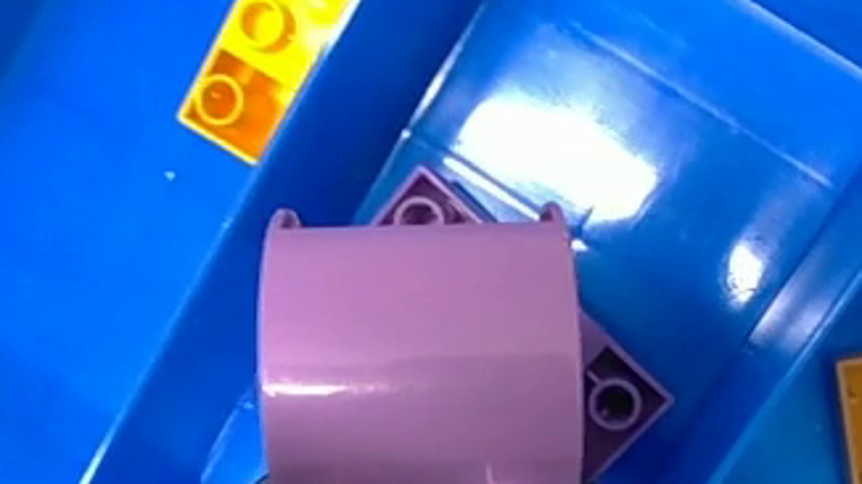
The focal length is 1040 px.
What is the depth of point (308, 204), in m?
0.181
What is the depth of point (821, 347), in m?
0.197
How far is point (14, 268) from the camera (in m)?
0.223
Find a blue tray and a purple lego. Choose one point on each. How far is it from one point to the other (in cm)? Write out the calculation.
Blue tray: at (850, 83), depth ≈ 19.0 cm
Purple lego: at (419, 345), depth ≈ 10.5 cm
Difference across the image ≈ 9.0 cm
Depth difference = 19.0 - 10.5 = 8.5 cm
Total distance = sqrt(difference across the image^2 + depth difference^2) = sqrt(9.0^2 + 8.5^2) = 12.4 cm
